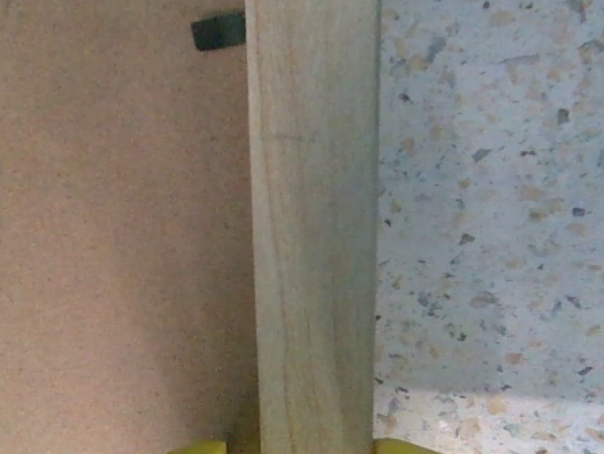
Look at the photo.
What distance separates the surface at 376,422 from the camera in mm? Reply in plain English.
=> The distance from the camera to the surface at 376,422 is 107 millimetres.
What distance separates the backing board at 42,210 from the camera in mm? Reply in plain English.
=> The distance from the camera to the backing board at 42,210 is 105 millimetres.
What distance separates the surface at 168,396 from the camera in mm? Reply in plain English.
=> The distance from the camera to the surface at 168,396 is 107 millimetres.
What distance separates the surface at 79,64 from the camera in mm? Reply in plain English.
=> The distance from the camera to the surface at 79,64 is 101 millimetres.
